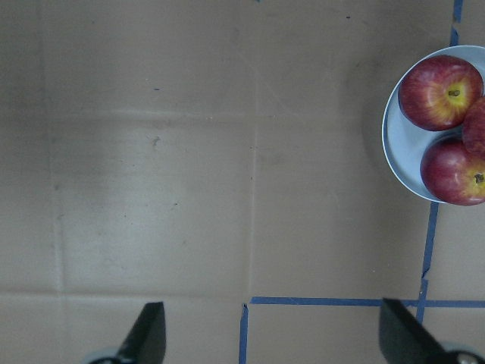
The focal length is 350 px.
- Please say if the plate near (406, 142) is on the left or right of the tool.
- right
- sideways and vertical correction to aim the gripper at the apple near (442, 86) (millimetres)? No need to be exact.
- 187 mm to the right / 136 mm up
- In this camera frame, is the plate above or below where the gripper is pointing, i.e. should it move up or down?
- up
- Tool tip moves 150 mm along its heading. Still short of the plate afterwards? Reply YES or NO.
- YES
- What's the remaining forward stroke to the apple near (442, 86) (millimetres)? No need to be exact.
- 205 mm
